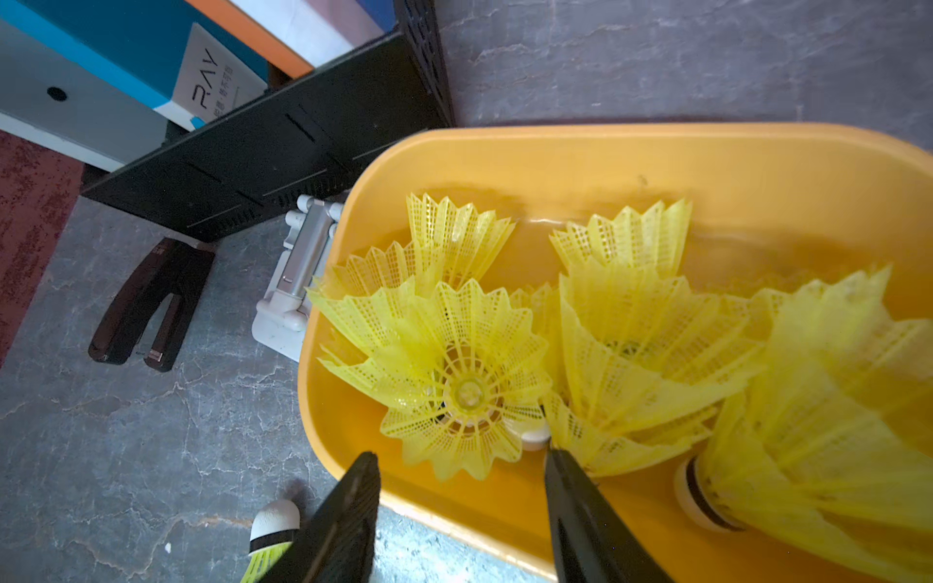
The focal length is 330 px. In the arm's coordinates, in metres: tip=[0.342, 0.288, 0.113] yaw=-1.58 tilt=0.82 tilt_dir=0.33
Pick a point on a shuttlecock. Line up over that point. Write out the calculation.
Shuttlecock: pixel (811, 468)
Where the gripper would land: (508, 442)
Gap right in the image ≈ 0.091 m
Gap up in the image ≈ 0.003 m
Image right, in the arm's axes = (cos(yaw), sin(yaw)) = (cos(-1.58), sin(-1.58)) = (-0.009, -1.000)
Image up, in the arm's axes = (-sin(yaw), cos(yaw)) = (1.000, -0.009)
Move = gap right · image right + gap up · image up = 0.091 · (-0.009, -1.000) + 0.003 · (1.000, -0.009) = (0.002, -0.091) m
Goal = tip + move = (0.342, 0.288) + (0.002, -0.091) = (0.344, 0.197) m
Distance to move = √(0.002² + (-0.091)²) = 0.091 m
Lined up already (within 0.02 m)? 0.091 ≥ 0.02, so no
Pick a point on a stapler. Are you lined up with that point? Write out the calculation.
Stapler: pixel (173, 270)
Where the gripper would land: (508, 442)
Gap right in the image ≈ -0.281 m
Gap up in the image ≈ 0.109 m
Image right, in the arm's axes = (cos(yaw), sin(yaw)) = (cos(-1.58), sin(-1.58)) = (-0.009, -1.000)
Image up, in the arm's axes = (-sin(yaw), cos(yaw)) = (1.000, -0.009)
Move = gap right · image right + gap up · image up = -0.281 · (-0.009, -1.000) + 0.109 · (1.000, -0.009) = (0.112, 0.280) m
Goal = tip + move = (0.342, 0.288) + (0.112, 0.280) = (0.454, 0.568) m
Distance to move = √(0.112² + 0.280²) = 0.302 m
Lined up (within 0.02 m)? 0.302 ≥ 0.02, so no
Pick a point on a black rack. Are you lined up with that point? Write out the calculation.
Black rack: pixel (299, 142)
Where the gripper would land: (508, 442)
Gap right in the image ≈ -0.130 m
Gap up in the image ≈ 0.168 m
Image right, in the arm's axes = (cos(yaw), sin(yaw)) = (cos(-1.58), sin(-1.58)) = (-0.009, -1.000)
Image up, in the arm's axes = (-sin(yaw), cos(yaw)) = (1.000, -0.009)
Move = gap right · image right + gap up · image up = -0.130 · (-0.009, -1.000) + 0.168 · (1.000, -0.009) = (0.169, 0.128) m
Goal = tip + move = (0.342, 0.288) + (0.169, 0.128) = (0.511, 0.416) m
Distance to move = √(0.169² + 0.128²) = 0.212 m
Lined up (within 0.02 m)? 0.212 ≥ 0.02, so no
